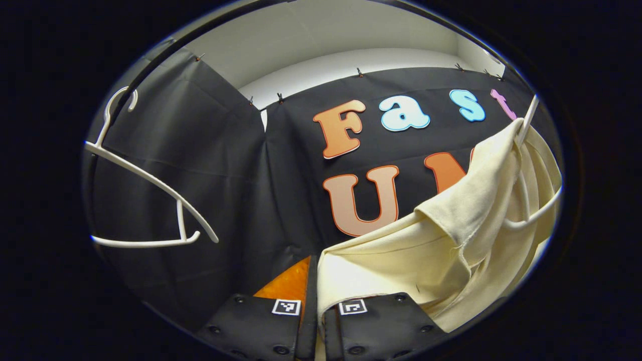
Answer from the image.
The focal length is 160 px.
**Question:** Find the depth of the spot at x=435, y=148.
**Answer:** ~52.1 centimeters

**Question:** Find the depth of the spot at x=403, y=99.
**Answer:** ~61.9 centimeters

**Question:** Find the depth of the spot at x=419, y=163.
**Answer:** ~54.8 centimeters

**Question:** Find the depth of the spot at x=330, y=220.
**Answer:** ~67.3 centimeters

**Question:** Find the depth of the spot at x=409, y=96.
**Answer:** ~60.9 centimeters

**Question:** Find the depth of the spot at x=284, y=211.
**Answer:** ~74.4 centimeters

